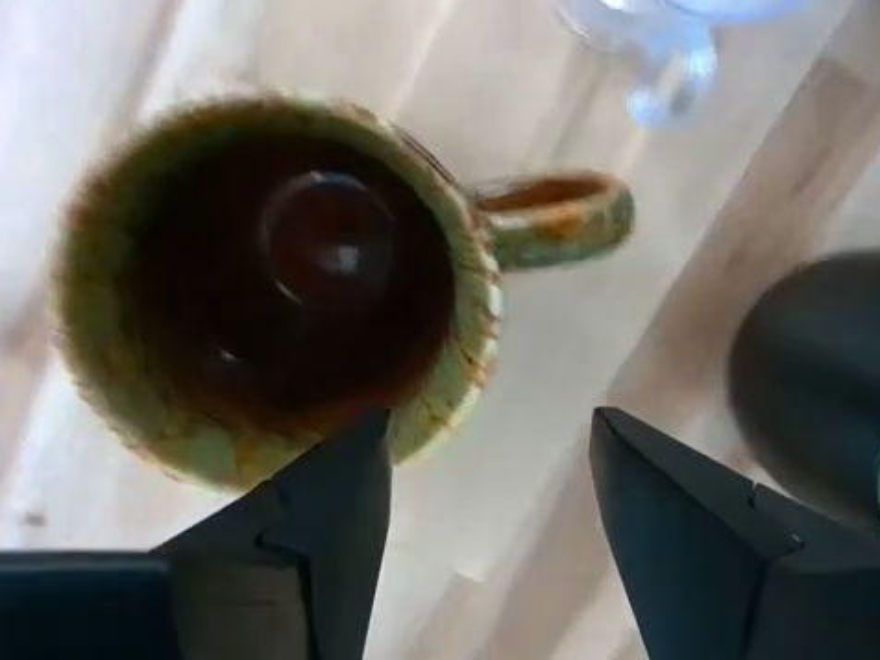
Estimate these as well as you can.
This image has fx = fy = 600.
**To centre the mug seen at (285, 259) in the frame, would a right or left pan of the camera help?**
Left

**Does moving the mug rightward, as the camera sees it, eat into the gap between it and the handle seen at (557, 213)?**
Yes

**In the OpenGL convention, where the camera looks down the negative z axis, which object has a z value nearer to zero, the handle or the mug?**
The handle

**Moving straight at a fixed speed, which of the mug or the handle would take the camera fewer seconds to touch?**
The handle

